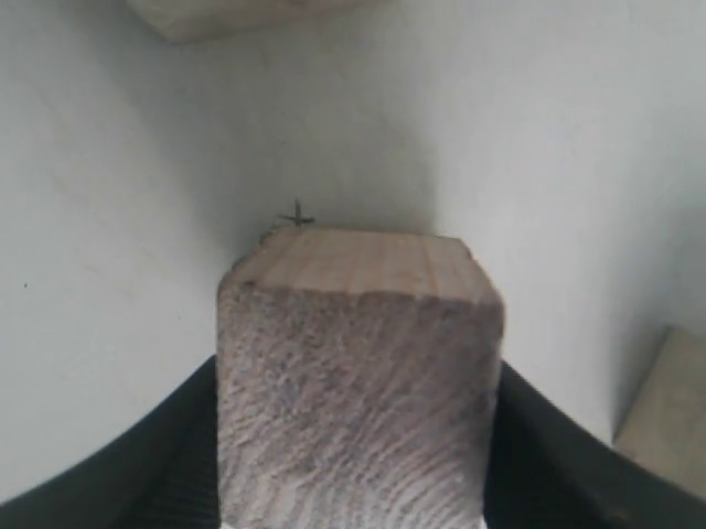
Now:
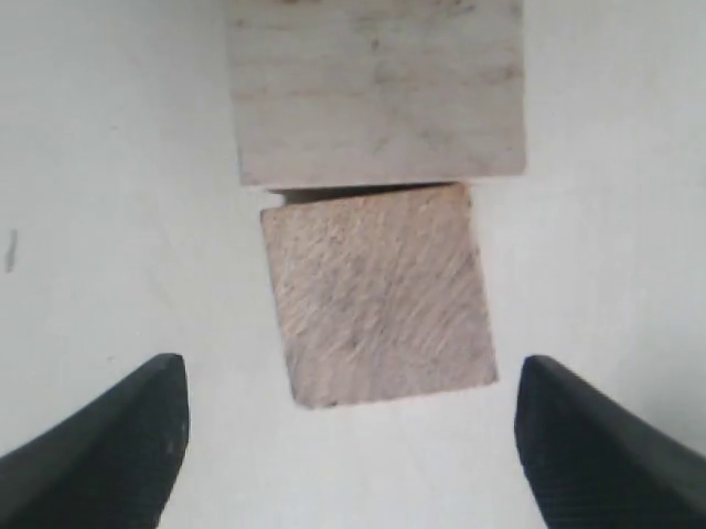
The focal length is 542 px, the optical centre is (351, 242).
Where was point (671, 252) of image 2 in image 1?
[671, 33]
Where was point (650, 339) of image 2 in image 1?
[660, 142]
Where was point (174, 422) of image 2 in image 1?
on the gripper
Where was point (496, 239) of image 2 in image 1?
[469, 54]
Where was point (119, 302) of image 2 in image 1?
[26, 216]
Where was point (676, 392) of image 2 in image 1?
[697, 198]
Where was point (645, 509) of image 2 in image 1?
on the gripper
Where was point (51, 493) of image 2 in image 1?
on the gripper
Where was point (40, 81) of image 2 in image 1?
out of view
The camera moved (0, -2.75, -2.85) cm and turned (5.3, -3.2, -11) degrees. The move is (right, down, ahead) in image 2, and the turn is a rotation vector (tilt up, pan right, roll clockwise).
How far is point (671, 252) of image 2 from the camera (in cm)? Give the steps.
Match in image 1: (671, 33)
Lens distortion: small
Corrected for the turn = (671, 33) rotated by (-5.3, 3.2, 11) degrees = (734, 150)
Shift in y = 150 − 252 = -102 px
Pixels from centre = 150 − 242 = -92 px
Depth = (focal length × move down − pixels from centre × move ahead) ÷ shift = (542 × (-2.75) − (-92) × (-2.85)) ÷ (-102) = (-1490.5 − 262.2) ÷ (-102) = -1752.7 ÷ (-102) = 17.2 cm
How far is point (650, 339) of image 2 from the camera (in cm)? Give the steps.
Match in image 1: (660, 142)
Lens distortion: small
Corrected for the turn = (660, 142) rotated by (-5.3, 3.2, 11) degrees = (708, 255)
Shift in y = 255 − 339 = -84 px
Pixels from centre = 255 − 242 = 13 px
Depth = (focal length × move down − pixels from centre × move ahead) ÷ shift = (542 × (-2.75) − 13 × (-2.85)) ÷ (-84) = (-1490.5 − (-37.05)) ÷ (-84) = -1453.45 ÷ (-84) = 17.3 cm
